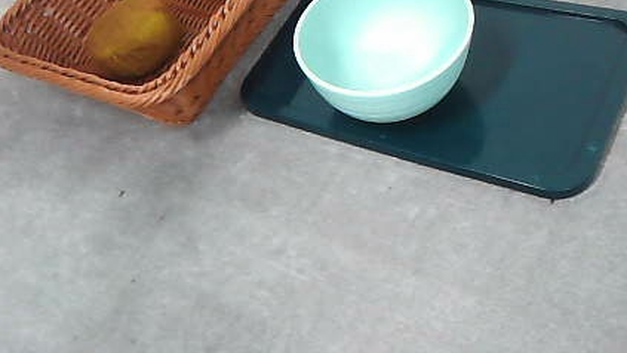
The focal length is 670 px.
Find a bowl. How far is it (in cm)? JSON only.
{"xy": [383, 39], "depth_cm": 49.3}
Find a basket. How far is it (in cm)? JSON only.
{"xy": [64, 9], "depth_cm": 55.5}
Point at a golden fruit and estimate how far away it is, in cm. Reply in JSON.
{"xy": [135, 33], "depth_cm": 50.1}
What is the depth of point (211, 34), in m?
0.466
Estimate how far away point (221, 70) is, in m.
0.514
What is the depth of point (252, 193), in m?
0.462
